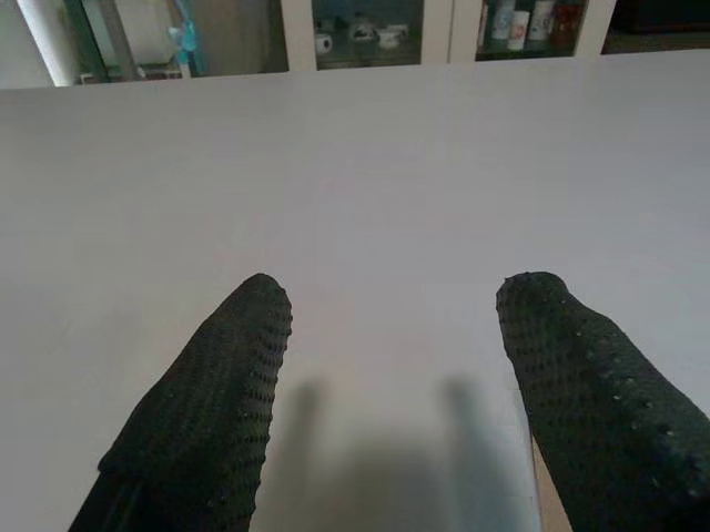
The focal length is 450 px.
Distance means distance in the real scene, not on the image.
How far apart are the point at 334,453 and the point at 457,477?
4.3 cm

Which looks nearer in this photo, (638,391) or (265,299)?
(638,391)

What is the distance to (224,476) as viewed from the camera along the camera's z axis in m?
0.061

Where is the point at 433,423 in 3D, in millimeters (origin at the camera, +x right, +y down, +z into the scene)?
(27, 59, 166)

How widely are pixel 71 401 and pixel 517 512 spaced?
0.175 metres

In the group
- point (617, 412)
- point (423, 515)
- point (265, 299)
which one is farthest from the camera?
point (423, 515)

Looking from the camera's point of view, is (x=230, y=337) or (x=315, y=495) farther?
(x=315, y=495)

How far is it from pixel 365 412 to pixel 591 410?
11.6cm

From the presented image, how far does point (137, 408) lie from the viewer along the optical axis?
6.4 cm

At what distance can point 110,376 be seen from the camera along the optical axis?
0.191 meters

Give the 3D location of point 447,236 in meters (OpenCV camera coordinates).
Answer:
(0.050, -0.017, 0.260)

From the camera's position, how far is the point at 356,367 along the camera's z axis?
188mm

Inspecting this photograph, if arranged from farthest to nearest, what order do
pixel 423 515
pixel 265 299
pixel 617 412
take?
pixel 423 515, pixel 265 299, pixel 617 412

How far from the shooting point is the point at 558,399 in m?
0.075

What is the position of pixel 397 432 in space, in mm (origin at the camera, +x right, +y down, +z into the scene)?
(13, 61, 164)

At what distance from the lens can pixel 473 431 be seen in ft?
0.536

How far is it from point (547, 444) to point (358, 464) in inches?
3.58

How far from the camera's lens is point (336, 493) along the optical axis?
14.8 cm

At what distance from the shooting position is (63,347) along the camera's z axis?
0.206 meters

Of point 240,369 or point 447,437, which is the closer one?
point 240,369

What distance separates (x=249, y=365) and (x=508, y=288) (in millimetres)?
57

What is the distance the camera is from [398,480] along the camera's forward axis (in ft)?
0.494

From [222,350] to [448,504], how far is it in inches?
4.27
